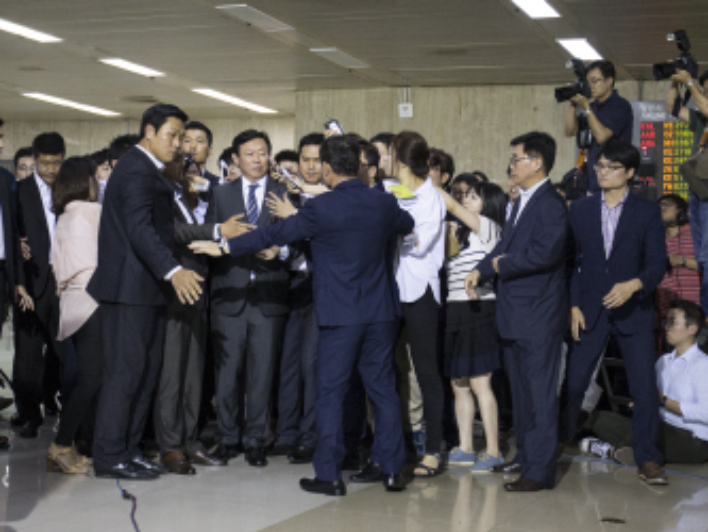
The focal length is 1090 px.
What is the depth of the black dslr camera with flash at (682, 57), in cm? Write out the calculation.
Endpoints: (669, 32), (668, 77)
Actual span ≈ 22.8 cm
Span in pixels = √((669 − 668)² + (77 − 32)²) = 45 px
Distance from the camera = focal length × actual span ÷ span in pixels = 1090 × 22.8 ÷ 45 = 552.3 cm
